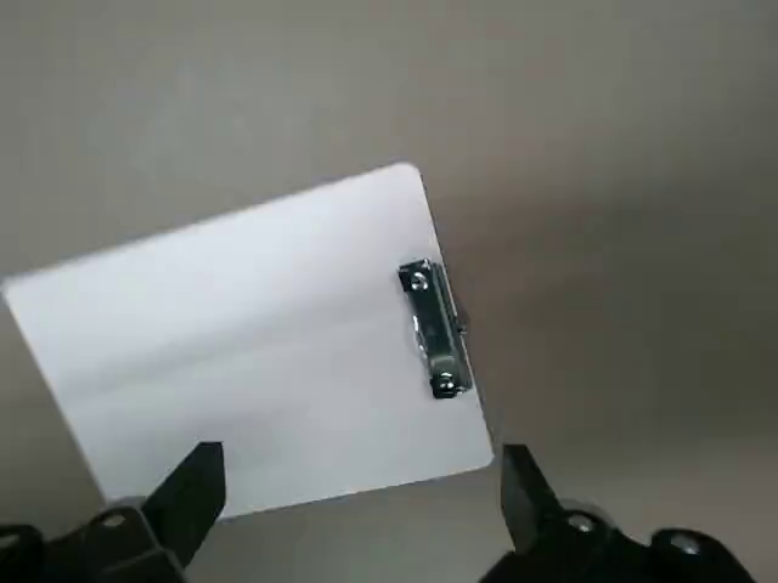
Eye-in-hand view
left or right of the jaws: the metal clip right
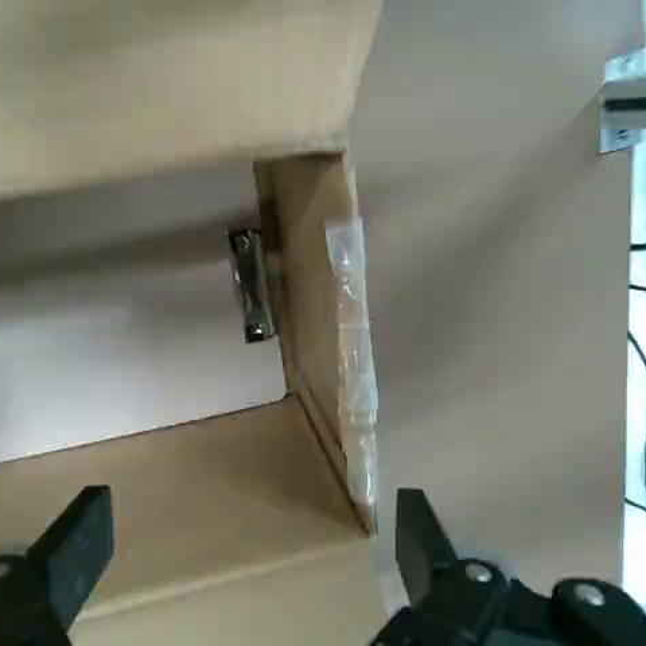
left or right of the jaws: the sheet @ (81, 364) left
